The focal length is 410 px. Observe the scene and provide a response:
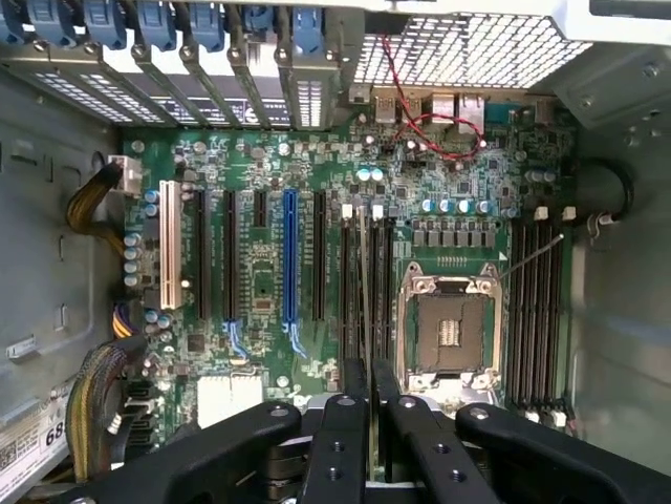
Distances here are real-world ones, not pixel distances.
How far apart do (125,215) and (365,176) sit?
0.170 metres

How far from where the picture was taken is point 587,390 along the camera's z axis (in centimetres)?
28.9

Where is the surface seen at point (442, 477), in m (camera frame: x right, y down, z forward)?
(0.020, 0.040, 0.074)

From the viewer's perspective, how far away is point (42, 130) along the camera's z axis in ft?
0.700

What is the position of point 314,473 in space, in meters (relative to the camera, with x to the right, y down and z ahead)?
(-0.004, 0.039, 0.075)

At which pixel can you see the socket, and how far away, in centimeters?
(449,330), 30.3 centimeters

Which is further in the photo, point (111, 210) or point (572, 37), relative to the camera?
point (111, 210)

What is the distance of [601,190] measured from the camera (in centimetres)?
27.7

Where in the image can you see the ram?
[365, 277]

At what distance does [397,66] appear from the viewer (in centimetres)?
22.7

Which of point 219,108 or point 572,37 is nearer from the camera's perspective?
point 572,37

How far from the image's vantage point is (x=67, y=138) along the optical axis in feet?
0.771

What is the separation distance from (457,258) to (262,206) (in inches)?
5.72

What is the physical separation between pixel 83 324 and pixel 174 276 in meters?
0.061

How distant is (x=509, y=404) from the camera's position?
307 millimetres

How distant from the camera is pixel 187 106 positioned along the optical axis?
0.242 metres

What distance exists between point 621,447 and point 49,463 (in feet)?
1.105

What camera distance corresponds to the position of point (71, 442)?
212mm

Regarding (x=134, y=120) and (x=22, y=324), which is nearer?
(x=22, y=324)
